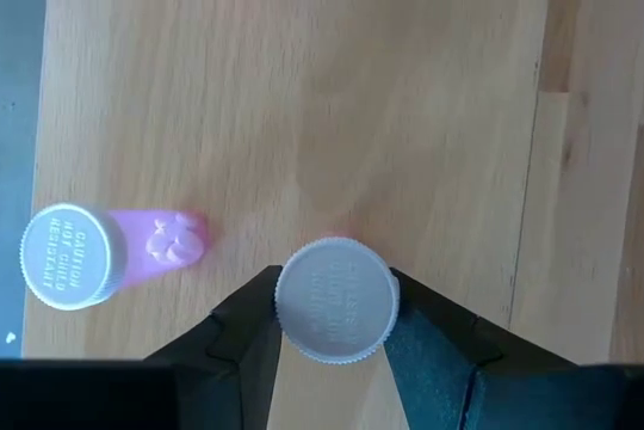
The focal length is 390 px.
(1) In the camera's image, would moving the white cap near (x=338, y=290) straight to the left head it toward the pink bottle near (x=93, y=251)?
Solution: Yes
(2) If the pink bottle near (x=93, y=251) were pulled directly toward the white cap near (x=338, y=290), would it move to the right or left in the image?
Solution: Right
